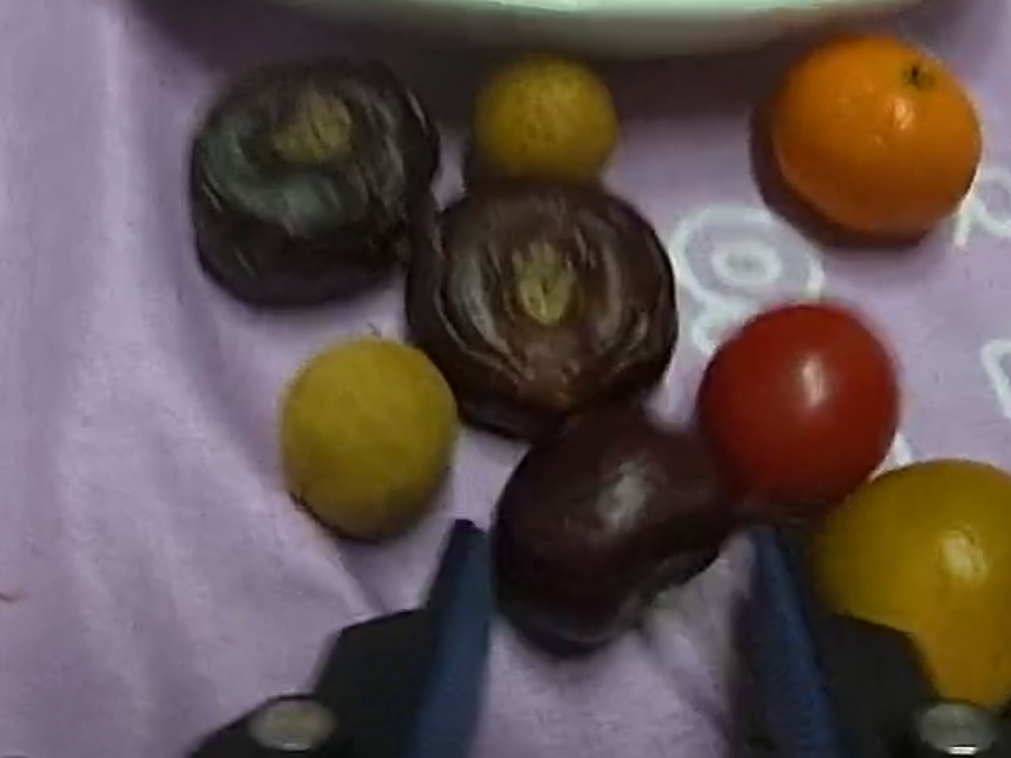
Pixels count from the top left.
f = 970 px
[request] Which way should I push the small dark purple fruit at x=609, y=518 to get it farther from the mandarin at x=873, y=137: left or right, from the camera's view?
[reply] Left
[request] Someone sharing the camera's viewpoint is told to glance toward the red tomato at x=798, y=402. With 12 o'clock straight ahead, should they glance nearer 9 o'clock or 3 o'clock?
[reply] 3 o'clock
[request] Suppose a toss meant for the yellow-orange fruit at x=938, y=578 hit the small dark purple fruit at x=609, y=518 instead. Did it go wide to the right or left of the target, as seen by the camera?
[reply] Left
[request] To tow the red tomato at x=798, y=402 further from the centre of the photo, which side of it should the rope be tied to, left or right?
[reply] Right
[request] Would the mandarin at x=873, y=137 need a longer hook than the yellow-orange fruit at x=938, y=578 to pull it in to the camera?
[reply] Yes
